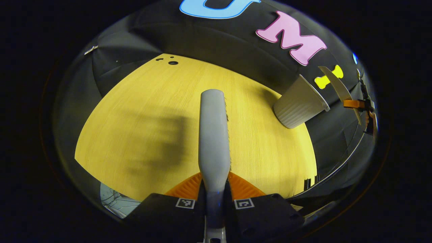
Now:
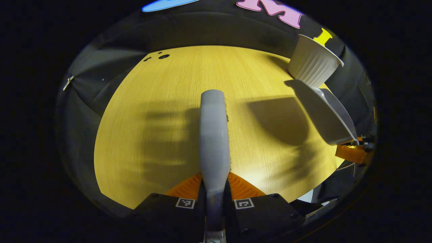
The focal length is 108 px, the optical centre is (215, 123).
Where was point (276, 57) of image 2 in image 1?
[269, 91]
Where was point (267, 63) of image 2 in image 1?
[256, 95]
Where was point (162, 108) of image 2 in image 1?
[155, 108]
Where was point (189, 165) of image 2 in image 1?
[158, 155]
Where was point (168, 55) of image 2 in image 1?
[177, 62]
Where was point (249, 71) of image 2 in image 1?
[234, 99]
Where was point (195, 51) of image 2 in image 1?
[200, 67]
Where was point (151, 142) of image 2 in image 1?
[137, 131]
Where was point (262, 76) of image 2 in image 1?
[243, 105]
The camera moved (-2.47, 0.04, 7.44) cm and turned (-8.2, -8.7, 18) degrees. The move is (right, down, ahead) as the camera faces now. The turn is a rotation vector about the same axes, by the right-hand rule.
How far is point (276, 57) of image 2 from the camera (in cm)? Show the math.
In image 1: (269, 91)
Lens distortion: too large to triangulate
Depth by eye ≈ 43.6 cm
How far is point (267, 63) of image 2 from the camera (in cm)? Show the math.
In image 1: (256, 95)
Lens distortion: too large to triangulate
Depth by eye ≈ 36.8 cm
